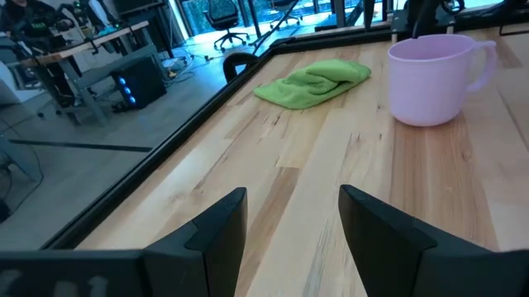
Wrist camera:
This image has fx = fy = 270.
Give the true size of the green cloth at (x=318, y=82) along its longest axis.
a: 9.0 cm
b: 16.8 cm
b
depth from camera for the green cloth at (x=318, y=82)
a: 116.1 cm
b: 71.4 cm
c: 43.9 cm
c
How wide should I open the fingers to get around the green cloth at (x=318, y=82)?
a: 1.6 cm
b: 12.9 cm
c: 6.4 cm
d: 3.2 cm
c
